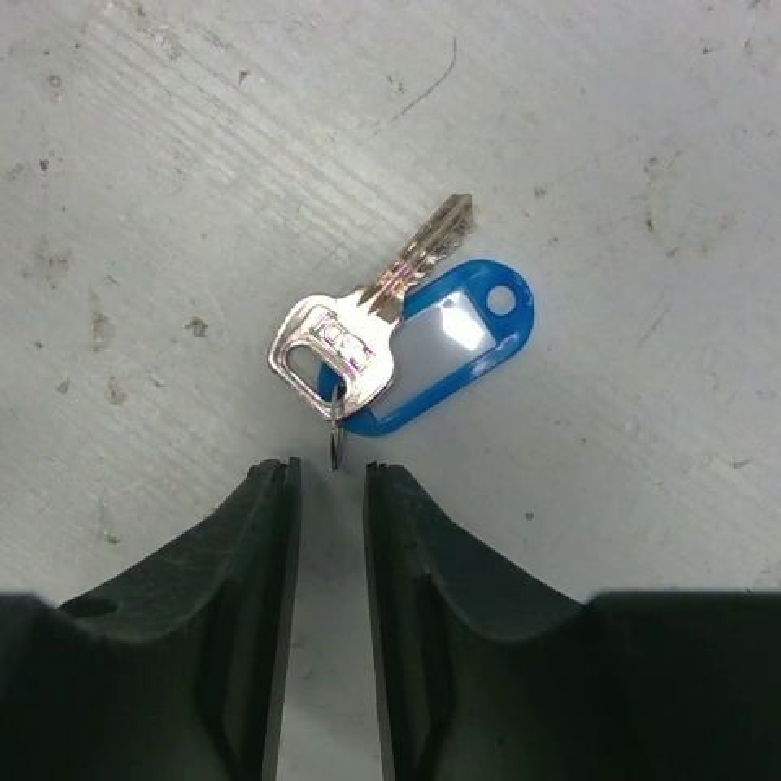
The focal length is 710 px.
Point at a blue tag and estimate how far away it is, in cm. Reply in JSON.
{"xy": [464, 332], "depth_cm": 14.8}
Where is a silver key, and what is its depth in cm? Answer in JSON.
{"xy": [344, 326], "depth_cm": 14.7}
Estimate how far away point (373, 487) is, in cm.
14.3
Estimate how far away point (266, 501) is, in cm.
11.5
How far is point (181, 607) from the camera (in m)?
0.072
